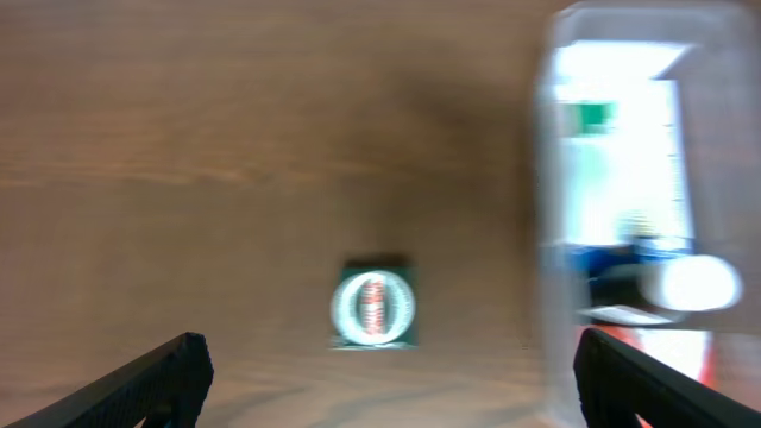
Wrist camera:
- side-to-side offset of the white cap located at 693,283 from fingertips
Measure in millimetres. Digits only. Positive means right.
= +175
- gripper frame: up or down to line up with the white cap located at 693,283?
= down
